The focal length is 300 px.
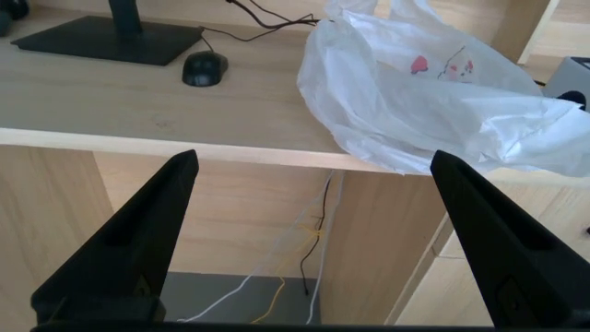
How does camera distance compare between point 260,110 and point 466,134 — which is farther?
point 260,110

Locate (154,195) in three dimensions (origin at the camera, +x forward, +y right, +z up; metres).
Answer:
(0.098, -0.046, -0.008)

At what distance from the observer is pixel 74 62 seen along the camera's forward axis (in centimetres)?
41.4

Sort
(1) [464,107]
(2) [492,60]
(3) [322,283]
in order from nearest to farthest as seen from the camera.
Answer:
(1) [464,107], (2) [492,60], (3) [322,283]

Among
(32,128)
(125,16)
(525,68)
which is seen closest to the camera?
(32,128)

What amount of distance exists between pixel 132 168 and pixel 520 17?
39.68 inches

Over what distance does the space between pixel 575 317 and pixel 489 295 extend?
2.9cm

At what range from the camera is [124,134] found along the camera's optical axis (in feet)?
0.918

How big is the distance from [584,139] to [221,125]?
282 millimetres

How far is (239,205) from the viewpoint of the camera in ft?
3.079

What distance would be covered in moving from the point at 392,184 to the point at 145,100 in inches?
15.87

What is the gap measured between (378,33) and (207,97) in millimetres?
276

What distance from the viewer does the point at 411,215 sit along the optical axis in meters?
0.445

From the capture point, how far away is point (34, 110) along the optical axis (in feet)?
0.989

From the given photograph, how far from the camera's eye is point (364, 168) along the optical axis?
280mm

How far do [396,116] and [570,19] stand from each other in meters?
0.747

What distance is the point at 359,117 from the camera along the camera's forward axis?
26.1 cm

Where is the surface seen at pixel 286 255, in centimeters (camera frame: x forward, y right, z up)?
(106.3, -2.8, -30.1)

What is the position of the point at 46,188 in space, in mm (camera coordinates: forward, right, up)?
(691, -576, -41)

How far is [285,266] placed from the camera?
1101mm

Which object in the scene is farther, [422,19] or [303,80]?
[422,19]

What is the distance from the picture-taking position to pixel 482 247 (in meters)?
0.095

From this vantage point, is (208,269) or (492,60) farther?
(208,269)
